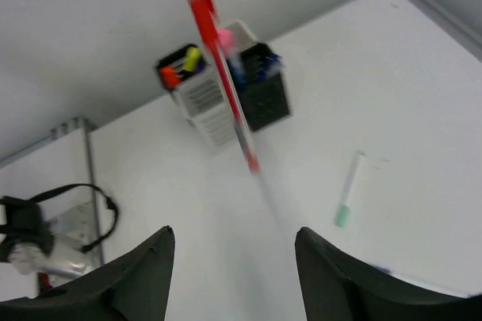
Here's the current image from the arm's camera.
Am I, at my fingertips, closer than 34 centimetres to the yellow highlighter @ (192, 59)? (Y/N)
N
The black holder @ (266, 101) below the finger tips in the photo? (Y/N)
N
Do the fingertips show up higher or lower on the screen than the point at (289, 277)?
Higher
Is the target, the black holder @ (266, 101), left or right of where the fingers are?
Right
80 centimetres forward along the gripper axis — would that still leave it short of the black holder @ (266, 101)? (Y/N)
N
